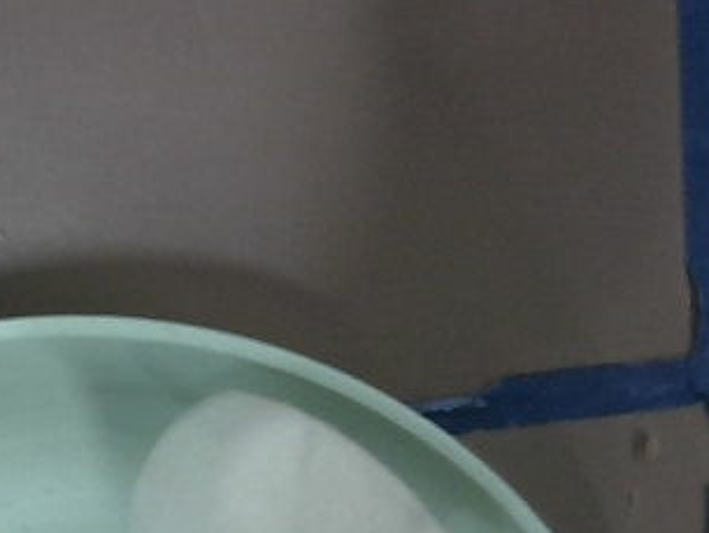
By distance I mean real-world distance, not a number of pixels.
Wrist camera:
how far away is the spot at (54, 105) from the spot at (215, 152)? 0.029 m
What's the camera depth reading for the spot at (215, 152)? 0.189 m
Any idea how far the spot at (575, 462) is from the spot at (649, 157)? 0.057 m
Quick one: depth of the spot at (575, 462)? 0.206 m
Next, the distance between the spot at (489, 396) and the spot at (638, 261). 0.036 m
